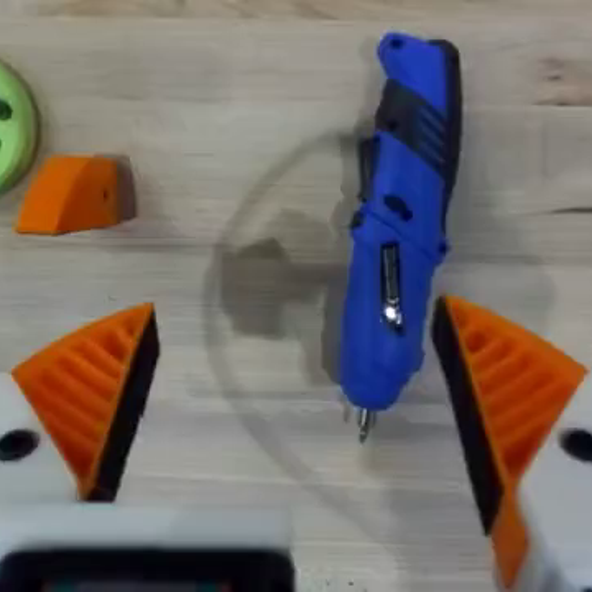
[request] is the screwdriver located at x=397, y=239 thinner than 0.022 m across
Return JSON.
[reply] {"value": false}
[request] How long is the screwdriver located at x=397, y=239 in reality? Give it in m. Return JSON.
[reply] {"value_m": 0.201}
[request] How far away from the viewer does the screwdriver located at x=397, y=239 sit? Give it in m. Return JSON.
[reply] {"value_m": 0.319}
